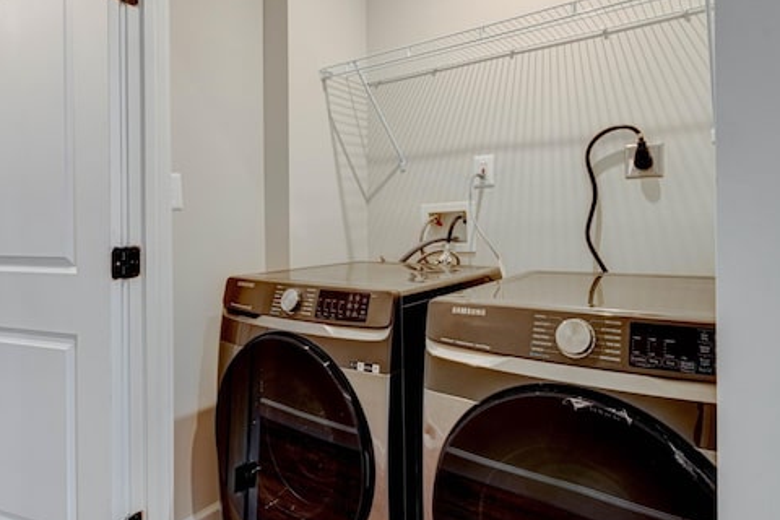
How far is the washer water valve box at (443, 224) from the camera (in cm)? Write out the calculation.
Edge pixels: (419, 237), (470, 237)
True span ≈ 20.3 cm
Span in the image = 470 - 419 = 51 px
Focal length ≈ 470 px
Distance from the camera = focal length × true span / span in the image = 470 × 20.3 / 51 = 187.1 cm
